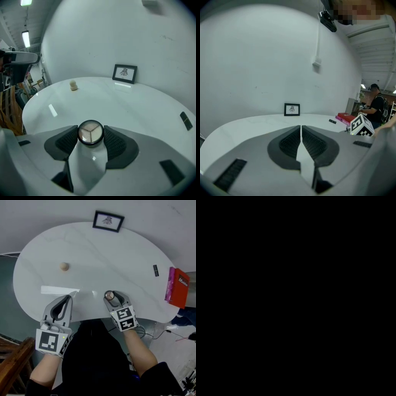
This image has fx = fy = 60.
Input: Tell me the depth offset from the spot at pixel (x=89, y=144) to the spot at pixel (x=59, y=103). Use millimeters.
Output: ~125 mm.
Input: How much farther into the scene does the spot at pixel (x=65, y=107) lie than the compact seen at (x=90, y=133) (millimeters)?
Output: ~96 mm.
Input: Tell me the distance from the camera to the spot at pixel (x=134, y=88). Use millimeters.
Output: ~285 mm.
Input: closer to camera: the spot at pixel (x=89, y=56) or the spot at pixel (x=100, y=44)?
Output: The spot at pixel (x=100, y=44).
